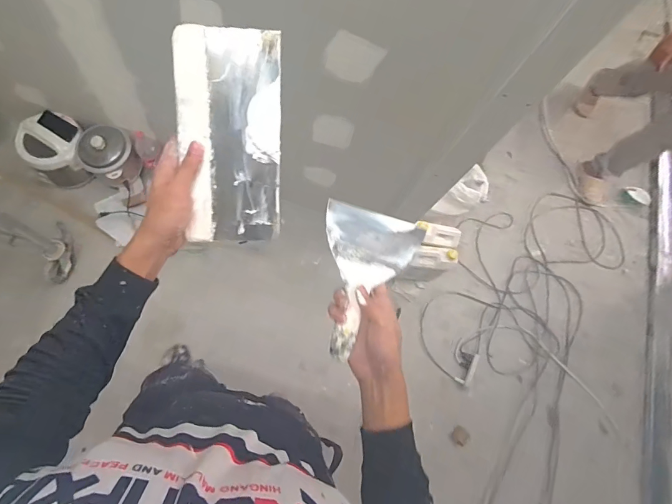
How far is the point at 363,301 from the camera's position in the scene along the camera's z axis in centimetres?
50.9

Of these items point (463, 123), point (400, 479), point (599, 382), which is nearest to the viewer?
point (400, 479)

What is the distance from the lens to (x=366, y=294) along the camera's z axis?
1.677 ft

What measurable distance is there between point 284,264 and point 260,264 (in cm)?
10.5

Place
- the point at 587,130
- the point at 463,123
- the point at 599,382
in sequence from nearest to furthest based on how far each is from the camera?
the point at 463,123 → the point at 599,382 → the point at 587,130

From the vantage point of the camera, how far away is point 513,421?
1598 millimetres

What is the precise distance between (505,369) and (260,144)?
1561 mm

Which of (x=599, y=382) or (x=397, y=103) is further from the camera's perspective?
(x=599, y=382)

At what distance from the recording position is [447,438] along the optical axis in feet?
4.990

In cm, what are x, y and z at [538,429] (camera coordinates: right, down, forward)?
(79.3, 70.5, 160.3)

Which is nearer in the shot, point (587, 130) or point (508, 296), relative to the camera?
point (508, 296)

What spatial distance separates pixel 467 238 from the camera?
73.72 inches

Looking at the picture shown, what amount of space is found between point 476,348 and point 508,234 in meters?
0.570

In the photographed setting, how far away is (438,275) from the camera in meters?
1.733

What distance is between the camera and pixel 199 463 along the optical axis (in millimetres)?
315

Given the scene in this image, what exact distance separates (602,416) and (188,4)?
82.37 inches

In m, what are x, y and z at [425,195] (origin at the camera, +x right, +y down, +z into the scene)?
(0.281, -0.183, 1.257)

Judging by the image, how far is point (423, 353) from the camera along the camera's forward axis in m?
1.628

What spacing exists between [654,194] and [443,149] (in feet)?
4.815

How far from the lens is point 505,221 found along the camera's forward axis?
1.884 meters

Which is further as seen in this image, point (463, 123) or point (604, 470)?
point (604, 470)

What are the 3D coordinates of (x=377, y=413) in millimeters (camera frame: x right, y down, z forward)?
(52, 209, 499)

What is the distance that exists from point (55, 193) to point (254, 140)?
5.475ft
